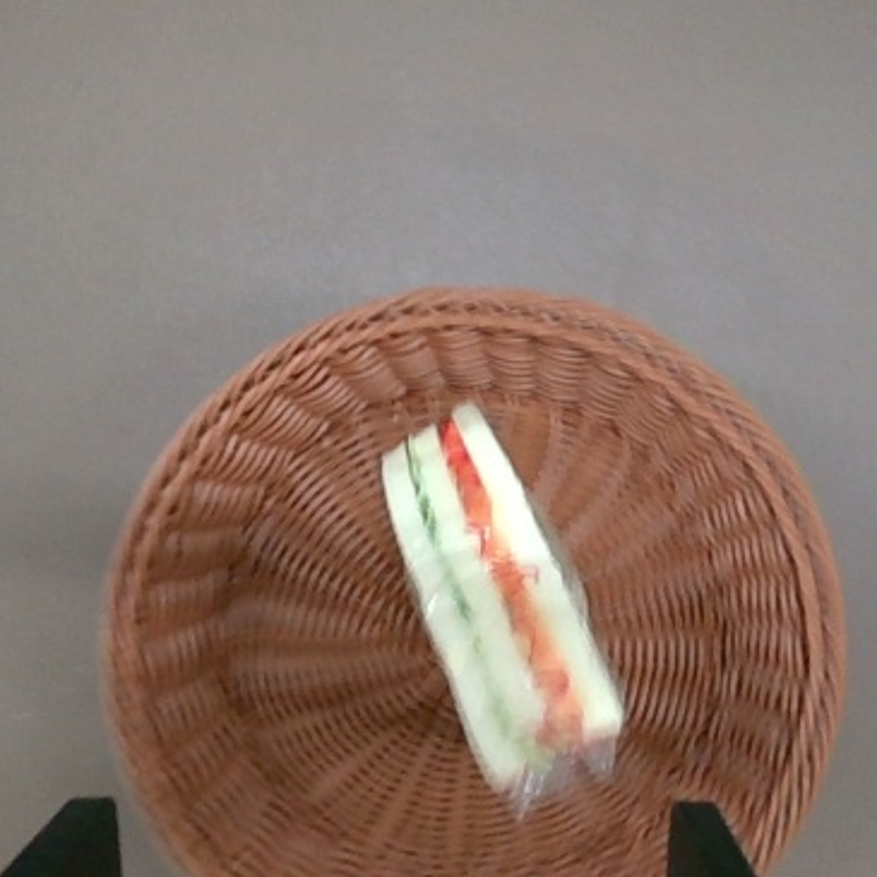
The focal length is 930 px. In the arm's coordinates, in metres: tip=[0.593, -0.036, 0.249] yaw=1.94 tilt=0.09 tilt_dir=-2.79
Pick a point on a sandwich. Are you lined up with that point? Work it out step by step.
Sandwich: pixel (500, 613)
Spot straight below the gripper: (433, 628)
Gap right in the image ≈ 0.024 m
Gap up in the image ≈ 0.008 m
Image right, in the arm's axes = (cos(yaw), sin(yaw)) = (cos(1.94), sin(1.94)) = (-0.361, 0.933)
Image up, in the arm's axes = (-sin(yaw), cos(yaw)) = (-0.933, -0.361)
Move = gap right * image right + gap up * image up = 0.024 * (-0.361, 0.933) + 0.008 * (-0.933, -0.361) = (-0.016, 0.020) m
Goal = tip + move = (0.593, -0.036) + (-0.016, 0.020) = (0.577, -0.016) m
Distance to move = sqrt((-0.016)^2 + 0.020^2) = 0.026 m
Lined up (within 0.02 m)? 0.026 >= 0.02, so no
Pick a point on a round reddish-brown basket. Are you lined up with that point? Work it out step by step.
Round reddish-brown basket: pixel (251, 652)
Spot straight below the gripper: (433, 628)
Gap right in the image ≈ -0.083 m
Gap up in the image ≈ -0.025 m
Image right, in the arm's axes = (cos(yaw), sin(yaw)) = (cos(1.94), sin(1.94)) = (-0.361, 0.933)
Image up, in the arm's axes = (-sin(yaw), cos(yaw)) = (-0.933, -0.361)
Move = gap right * image right + gap up * image up = -0.083 * (-0.361, 0.933) + (-0.025) * (-0.933, -0.361) = (0.053, -0.068) m
Goal = tip + move = (0.593, -0.036) + (0.053, -0.068) = (0.646, -0.104) m
Distance to move = sqrt(0.053^2 + (-0.068)^2) = 0.086 m
Lined up (within 0.02 m)? 0.086 >= 0.02, so no
